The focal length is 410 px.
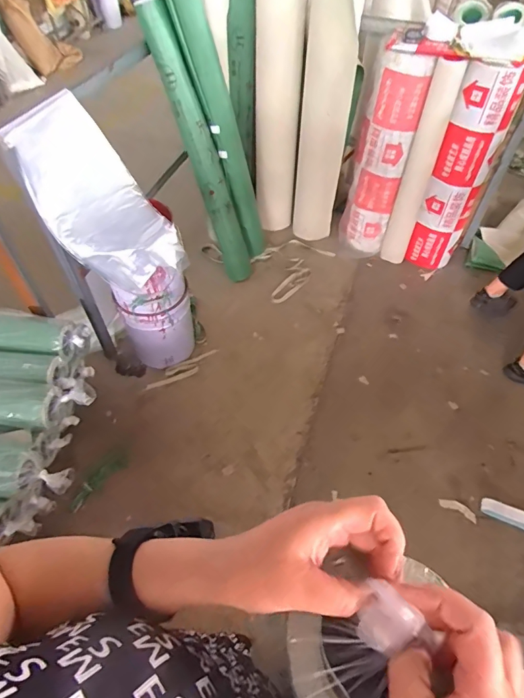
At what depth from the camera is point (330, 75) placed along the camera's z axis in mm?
1838

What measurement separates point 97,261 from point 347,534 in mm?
1228

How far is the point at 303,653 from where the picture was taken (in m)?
0.273

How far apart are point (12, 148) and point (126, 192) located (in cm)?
34.1

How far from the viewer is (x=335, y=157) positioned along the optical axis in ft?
7.055

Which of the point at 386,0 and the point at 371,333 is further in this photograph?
the point at 386,0

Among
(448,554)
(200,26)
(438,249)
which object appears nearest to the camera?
(448,554)

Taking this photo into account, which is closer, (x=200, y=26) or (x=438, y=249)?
(x=200, y=26)

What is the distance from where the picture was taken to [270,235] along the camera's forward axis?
241.1cm

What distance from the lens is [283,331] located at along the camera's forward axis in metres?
2.003

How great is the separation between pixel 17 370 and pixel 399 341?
1577 millimetres

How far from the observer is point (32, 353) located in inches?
54.87

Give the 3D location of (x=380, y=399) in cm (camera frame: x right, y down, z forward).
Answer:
(52.3, 22.3, 182.3)

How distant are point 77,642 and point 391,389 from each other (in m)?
1.742

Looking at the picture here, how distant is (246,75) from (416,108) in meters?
0.786

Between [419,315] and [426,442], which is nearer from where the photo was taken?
[426,442]

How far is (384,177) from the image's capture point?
2.063 meters

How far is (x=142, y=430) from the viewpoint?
1732mm

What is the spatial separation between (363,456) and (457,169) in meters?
1.376

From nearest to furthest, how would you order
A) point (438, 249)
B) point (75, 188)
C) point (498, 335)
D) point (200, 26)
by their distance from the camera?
1. point (75, 188)
2. point (200, 26)
3. point (498, 335)
4. point (438, 249)

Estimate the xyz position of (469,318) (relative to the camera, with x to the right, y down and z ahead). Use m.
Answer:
(1.048, -0.154, 2.076)

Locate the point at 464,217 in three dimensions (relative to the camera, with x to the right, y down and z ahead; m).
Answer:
(1.046, -0.674, 2.112)

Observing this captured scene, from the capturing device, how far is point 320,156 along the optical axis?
7.071 feet
